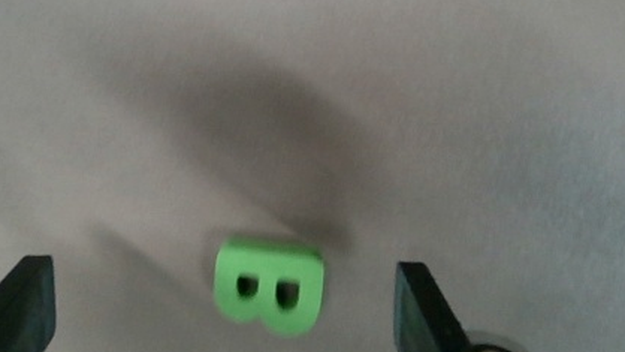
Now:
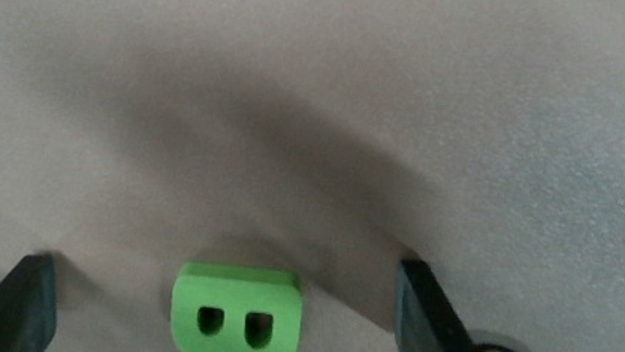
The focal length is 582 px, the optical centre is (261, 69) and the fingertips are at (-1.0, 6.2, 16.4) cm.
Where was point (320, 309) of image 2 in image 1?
[339, 278]
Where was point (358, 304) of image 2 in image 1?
[372, 275]
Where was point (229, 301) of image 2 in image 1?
[263, 271]
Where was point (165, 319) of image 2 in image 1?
[208, 287]
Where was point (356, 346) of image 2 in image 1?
[370, 311]
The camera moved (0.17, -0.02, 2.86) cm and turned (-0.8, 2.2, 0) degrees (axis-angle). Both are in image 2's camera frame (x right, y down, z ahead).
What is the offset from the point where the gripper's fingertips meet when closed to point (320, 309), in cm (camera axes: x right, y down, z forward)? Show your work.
Match in image 1: (339, 278)
Lens distortion: small
With the camera's turn undone = (339, 278) rotated by (0.8, -2.2, 0) degrees = (316, 268)
Disparity in y = 268 − 309 = -41 px
Pixels from centre = 268 − 69 = 199 px
Depth = (focal length × move down − pixels from centre × move ahead) / disparity = (582 × (-0.02) − 199 × 2.86) / (-41) = (-11.64 − 569.14) / (-41) = -580.78 / (-41) = 14.2 cm
Right of the camera = (x − centre x) × depth / focal length = (320 − 261) × 14.2 / 582 = 1.4 cm
Down from the camera = (y − centre y) × depth / focal length = (309 − 69) × 14.2 / 582 = 5.9 cm
Offset = (right, down, depth) − fingertips = (1.4, 5.9, 14.2) − (-1.0, 6.2, 16.4) = (2.4, -0.3, -2.2) cm
Would closing now pinch that exact spot? maybe
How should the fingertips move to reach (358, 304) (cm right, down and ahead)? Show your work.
Match in image 1: (372, 275)
Lens distortion: small
With the camera's turn undone = (372, 275) rotated by (0.8, -2.2, 0) degrees = (349, 265)
Disparity in y = 265 − 304 = -39 px
Pixels from centre = 265 − 69 = 196 px
Depth = (focal length × move down − pixels from centre × move ahead) / disparity = (582 × (-0.02) − 196 × 2.86) / (-39) = (-11.64 − 560.56) / (-39) = -572.2 / (-39) = 14.7 cm
Right of the camera = (x − centre x) × depth / focal length = (358 − 261) × 14.7 / 582 = 2.4 cm
Down from the camera = (y − centre y) × depth / focal length = (304 − 69) × 14.7 / 582 = 5.9 cm
Offset = (right, down, depth) − fingertips = (2.4, 5.9, 14.7) − (-1.0, 6.2, 16.4) = (3.4, -0.3, -1.7) cm
Would closing now pinch that exact spot? maybe
